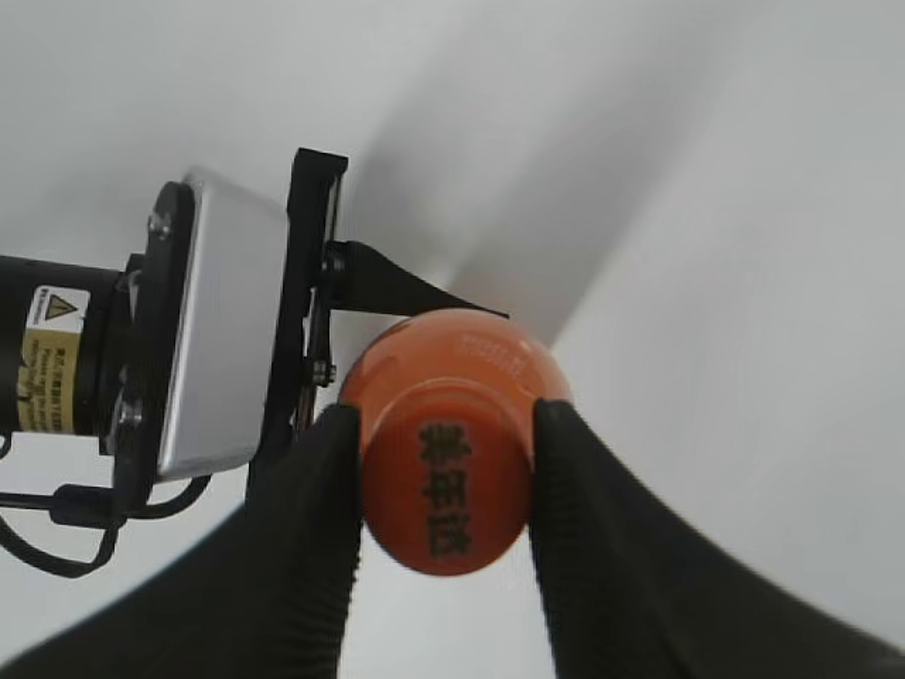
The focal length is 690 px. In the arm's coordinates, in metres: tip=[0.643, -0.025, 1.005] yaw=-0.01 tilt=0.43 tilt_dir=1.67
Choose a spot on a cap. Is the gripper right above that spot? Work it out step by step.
Cap: at (446, 476)
Going straight down, the gripper lands at: (449, 459)
Offset right in the image ≈ 0.000 m
Offset up in the image ≈ -0.001 m
Image right, in the arm's axes = (cos(yaw), sin(yaw)) = (cos(-0.01), sin(-0.01)) = (1.000, -0.010)
Image up, in the arm's axes = (-sin(yaw), cos(yaw)) = (0.010, 1.000)
Move = offset right × image right + offset up × image up = 0.000 × (1.000, -0.010) + (-0.001) × (0.010, 1.000) = (0.000, -0.001) m
Target = tip + move = (0.643, -0.025) + (0.000, -0.001) = (0.643, -0.026) m
Length of the move = √(0.000² + (-0.001)²) = 0.001 m
Lined up (within 0.02 m)? 0.001 < 0.02, so yes
